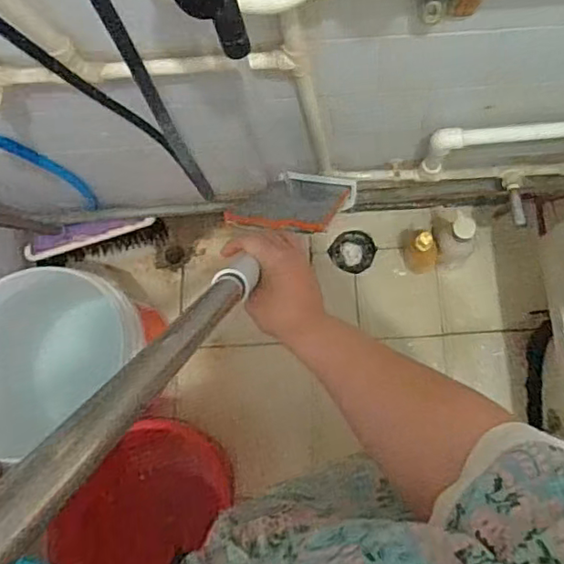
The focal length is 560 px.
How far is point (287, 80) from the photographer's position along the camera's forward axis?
2.307ft

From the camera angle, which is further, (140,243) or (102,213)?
(140,243)

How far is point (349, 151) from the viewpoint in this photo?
3.292 feet

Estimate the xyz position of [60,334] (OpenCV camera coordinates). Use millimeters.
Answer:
(-433, 83, 1271)

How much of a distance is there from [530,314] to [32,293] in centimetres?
105.5

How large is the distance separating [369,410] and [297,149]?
61.7cm

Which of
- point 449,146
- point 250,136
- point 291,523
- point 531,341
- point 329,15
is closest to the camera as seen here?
point 291,523

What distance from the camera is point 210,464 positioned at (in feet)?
3.876

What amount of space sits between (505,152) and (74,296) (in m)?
0.931

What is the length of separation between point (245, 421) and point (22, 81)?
0.893 meters

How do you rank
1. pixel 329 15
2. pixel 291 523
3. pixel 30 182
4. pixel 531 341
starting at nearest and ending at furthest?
pixel 291 523
pixel 329 15
pixel 30 182
pixel 531 341

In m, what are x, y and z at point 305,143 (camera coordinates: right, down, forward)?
(0.041, -0.238, 0.937)

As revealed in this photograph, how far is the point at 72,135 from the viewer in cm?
115.4

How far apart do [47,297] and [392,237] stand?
745 millimetres

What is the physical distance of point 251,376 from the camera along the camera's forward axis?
136.8cm

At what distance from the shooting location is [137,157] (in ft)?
4.021

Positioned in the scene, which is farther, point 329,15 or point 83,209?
point 83,209

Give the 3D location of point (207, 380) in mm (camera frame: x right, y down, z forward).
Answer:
(-153, 196, 1380)

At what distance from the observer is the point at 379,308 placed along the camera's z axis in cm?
138.0

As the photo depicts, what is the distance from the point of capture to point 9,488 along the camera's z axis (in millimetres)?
242

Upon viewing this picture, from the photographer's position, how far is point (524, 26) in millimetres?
662

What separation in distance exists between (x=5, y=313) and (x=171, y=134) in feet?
2.222

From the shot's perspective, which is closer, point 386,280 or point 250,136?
point 250,136
